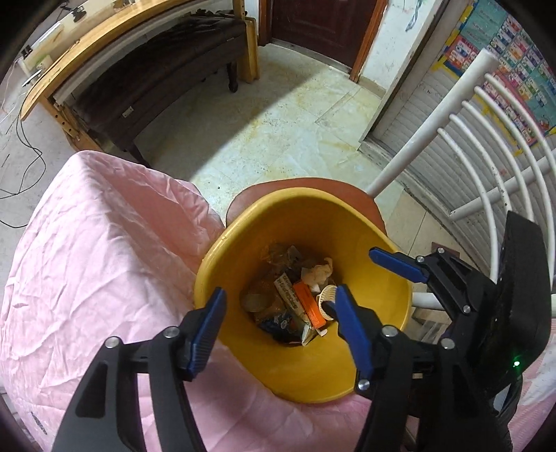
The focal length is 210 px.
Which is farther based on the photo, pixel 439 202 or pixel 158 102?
pixel 439 202

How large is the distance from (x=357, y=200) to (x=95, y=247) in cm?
48.1

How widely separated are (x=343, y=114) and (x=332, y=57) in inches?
23.84

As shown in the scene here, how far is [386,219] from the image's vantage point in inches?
35.90

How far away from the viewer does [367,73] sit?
1036mm

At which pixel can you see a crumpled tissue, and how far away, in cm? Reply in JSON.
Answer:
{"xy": [318, 272], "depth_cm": 37.2}

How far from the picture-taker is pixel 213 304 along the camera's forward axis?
93 millimetres

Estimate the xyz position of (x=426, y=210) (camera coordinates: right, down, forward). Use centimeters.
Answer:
(78.6, -14.2, 93.8)

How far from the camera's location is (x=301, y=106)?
1.039 m

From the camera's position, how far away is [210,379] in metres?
0.089

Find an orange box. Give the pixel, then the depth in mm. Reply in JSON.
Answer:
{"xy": [309, 305], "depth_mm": 369}

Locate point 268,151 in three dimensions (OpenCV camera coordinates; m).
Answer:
(-0.054, -0.407, 0.958)

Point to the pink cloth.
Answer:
(87, 260)

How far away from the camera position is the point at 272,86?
1.072m

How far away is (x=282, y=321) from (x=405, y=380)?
35.8cm

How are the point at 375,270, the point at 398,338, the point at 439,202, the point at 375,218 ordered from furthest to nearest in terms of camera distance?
the point at 439,202, the point at 375,218, the point at 375,270, the point at 398,338

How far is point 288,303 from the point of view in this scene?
1.234ft

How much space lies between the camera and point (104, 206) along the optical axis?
0.108 metres

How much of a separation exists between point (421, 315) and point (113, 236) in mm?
964

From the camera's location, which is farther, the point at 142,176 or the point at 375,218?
the point at 375,218

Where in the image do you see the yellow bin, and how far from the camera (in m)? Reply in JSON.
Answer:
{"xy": [347, 375], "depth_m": 0.214}
